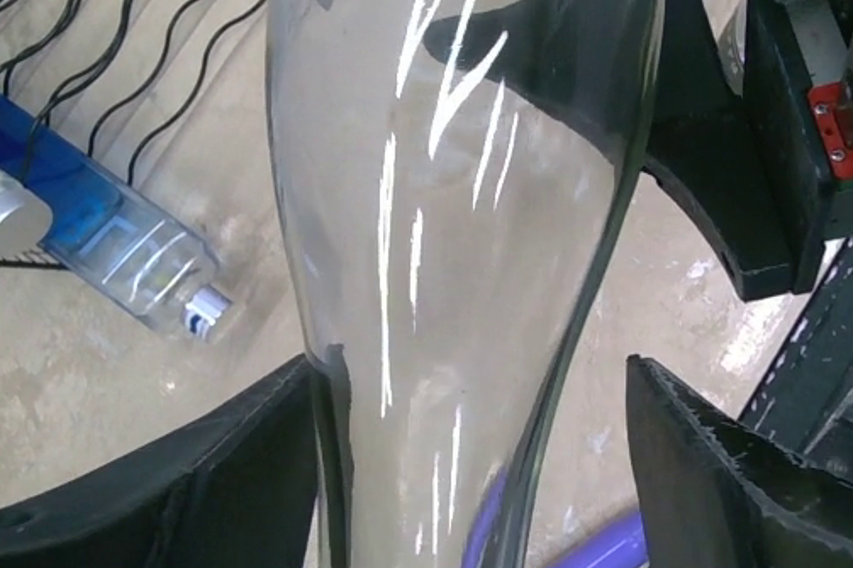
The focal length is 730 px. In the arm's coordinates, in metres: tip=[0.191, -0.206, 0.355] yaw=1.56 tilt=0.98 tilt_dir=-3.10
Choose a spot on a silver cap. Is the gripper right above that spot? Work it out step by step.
Silver cap: pixel (4, 214)
Spot straight below the gripper: (477, 366)
Error right in the picture ~ -0.247 m
Error up in the picture ~ 0.063 m
Picture right, in the arm's axes = (cos(yaw), sin(yaw)) = (cos(1.56), sin(1.56)) = (0.011, 1.000)
Picture up, in the arm's axes = (-sin(yaw), cos(yaw)) = (-1.000, 0.011)
Move = error right * picture right + error up * picture up = -0.247 * (0.011, 1.000) + 0.063 * (-1.000, 0.011) = (-0.066, -0.246) m
New position = tip + move = (0.191, -0.206) + (-0.066, -0.246) = (0.125, -0.452) m
Distance to move = sqrt((-0.066)**2 + (-0.246)**2) = 0.255 m
Lined up (within 0.02 m)? 0.255 >= 0.02, so no
